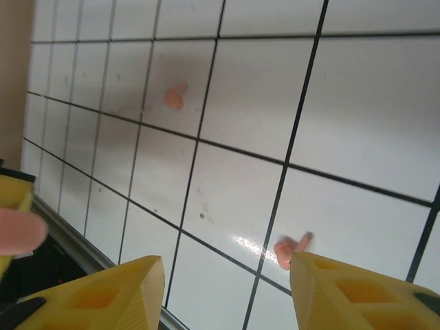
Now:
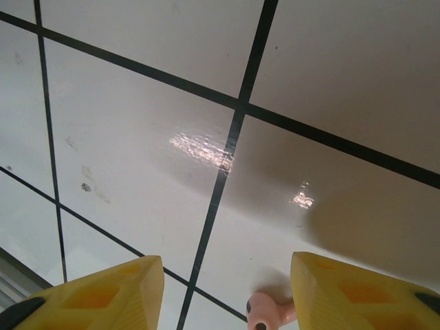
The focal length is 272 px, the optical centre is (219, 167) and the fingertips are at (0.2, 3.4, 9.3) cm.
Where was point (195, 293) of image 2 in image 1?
[260, 280]
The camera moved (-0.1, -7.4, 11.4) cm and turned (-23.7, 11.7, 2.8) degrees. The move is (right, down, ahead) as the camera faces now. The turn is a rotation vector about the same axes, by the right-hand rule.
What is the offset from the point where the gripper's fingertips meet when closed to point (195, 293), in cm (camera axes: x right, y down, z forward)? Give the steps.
Match in image 1: (260, 280)
Lens distortion: small
Corrected for the turn = (260, 280) rotated by (23.7, -11.7, -2.8) degrees = (205, 160)
Parallax in y = 160 - 293 = -133 px
Pixels from centre = 160 - 167 = -7 px
Depth = (focal length * move down - pixels from centre * move ahead) / parallax = (272 * (-7.4) - (-7) * 11.4) / (-133) = (-2012.8 - (-79.8)) / (-133) = -1933 / (-133) = 14.5 cm
Right of the camera = (x - centre x) * depth / focal length = (195 - 219) * 14.5 / 272 = -1.3 cm
Down from the camera = (y - centre y) * depth / focal length = (293 - 167) * 14.5 / 272 = 6.7 cm
From the fingertips = (right, down, depth) - fingertips = (-1.3, 6.7, 14.5) - (0.2, 3.4, 9.3) = (-1.5, 3.3, 5.2) cm
Is that point where the fingertips would close? no
